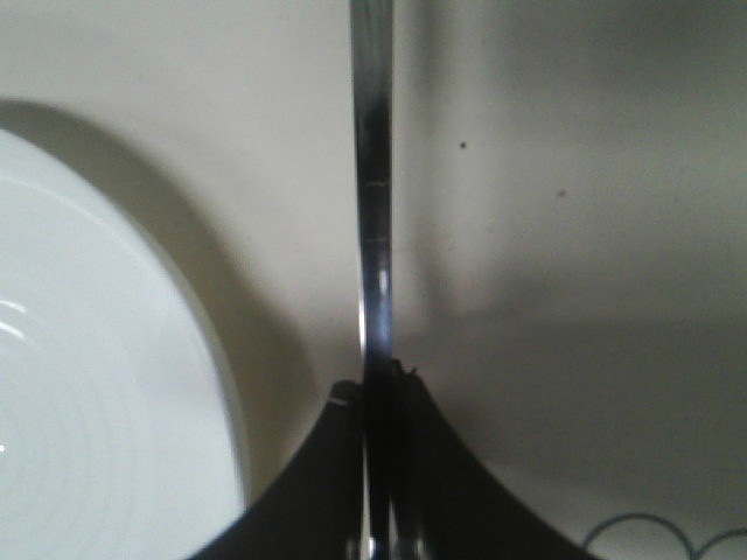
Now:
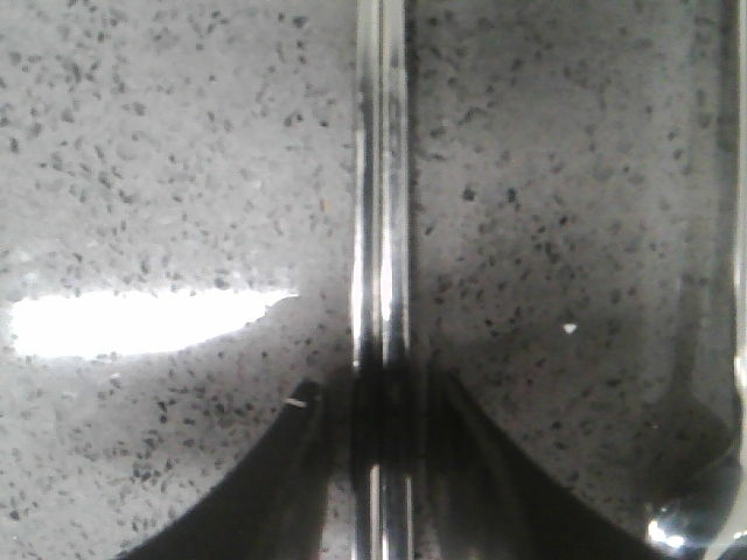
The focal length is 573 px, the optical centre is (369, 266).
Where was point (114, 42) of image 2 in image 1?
out of view
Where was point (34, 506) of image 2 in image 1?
out of view
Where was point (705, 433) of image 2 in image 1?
out of view
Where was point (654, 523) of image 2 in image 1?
out of view
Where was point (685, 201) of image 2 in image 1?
out of view
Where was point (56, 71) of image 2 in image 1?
out of view
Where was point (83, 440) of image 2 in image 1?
out of view
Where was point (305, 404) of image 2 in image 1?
on the gripper
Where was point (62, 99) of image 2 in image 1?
out of view
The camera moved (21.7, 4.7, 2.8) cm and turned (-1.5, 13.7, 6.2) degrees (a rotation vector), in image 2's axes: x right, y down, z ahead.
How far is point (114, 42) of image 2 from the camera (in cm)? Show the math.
In image 1: out of view, so can't triangulate
Depth ≈ 11.4 cm
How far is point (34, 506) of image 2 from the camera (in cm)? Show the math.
In image 1: out of view, so can't triangulate
Depth ≈ 12.6 cm
